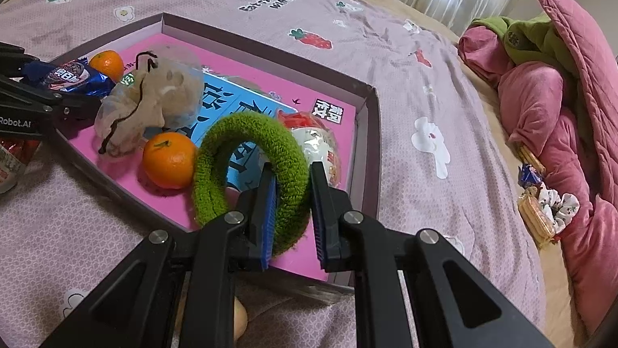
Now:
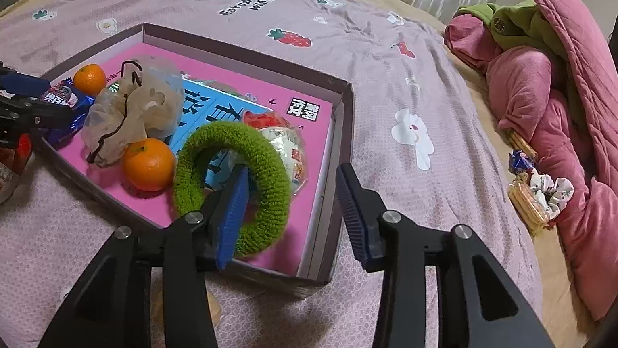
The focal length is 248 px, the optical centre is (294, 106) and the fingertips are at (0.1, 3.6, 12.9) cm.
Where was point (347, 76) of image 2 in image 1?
[369, 81]
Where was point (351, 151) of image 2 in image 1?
[379, 157]
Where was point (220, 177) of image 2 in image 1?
[246, 177]
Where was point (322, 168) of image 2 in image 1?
[348, 171]
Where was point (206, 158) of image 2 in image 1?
[226, 153]
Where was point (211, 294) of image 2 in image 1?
[238, 301]
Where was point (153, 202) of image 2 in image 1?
[172, 200]
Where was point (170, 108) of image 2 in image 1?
[188, 91]
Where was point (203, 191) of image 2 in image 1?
[225, 189]
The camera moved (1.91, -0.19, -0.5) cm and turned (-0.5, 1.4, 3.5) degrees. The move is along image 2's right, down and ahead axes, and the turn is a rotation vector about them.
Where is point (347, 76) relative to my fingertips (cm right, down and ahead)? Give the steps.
In image 1: (369, 81)
Lens distortion: small
Corrected for the turn = (369, 81) rotated by (0.5, -1.4, -3.5) degrees = (361, 75)
Shift in x = 361 − 347 = 14 px
Pixels from centre = 361 − 294 = 67 px
Depth = (focal length × move right − pixels from centre × move ahead) / shift = (248 × 1.91 − 67 × (-0.5)) / 14 = (473.68 − (-33.5)) / 14 = 507.18 / 14 = 36.2 cm
Right of the camera = (x − centre x) × depth / focal length = (347 − 294) × 36.2 / 248 = 7.7 cm
Down from the camera = (y − centre y) × depth / focal length = (76 − 106) × 36.2 / 248 = -4.4 cm
Offset = (right, down, depth) − fingertips = (7.7, -4.4, 36.2) − (0.1, 3.6, 12.9) = (7.6, -8.0, 23.3) cm
Would closing now pinch that exact spot? no
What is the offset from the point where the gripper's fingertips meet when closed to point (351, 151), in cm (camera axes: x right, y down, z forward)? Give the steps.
In image 1: (379, 157)
Lens distortion: too large to triangulate
Depth ≈ 18.2 cm
Right of the camera = (x − centre x) × depth / focal length = (351 − 294) × 18.2 / 248 = 4.2 cm
Down from the camera = (y − centre y) × depth / focal length = (151 − 106) × 18.2 / 248 = 3.3 cm
Offset = (right, down, depth) − fingertips = (4.2, 3.3, 18.2) − (0.1, 3.6, 12.9) = (4.1, -0.3, 5.3) cm
Would closing now pinch that exact spot? no
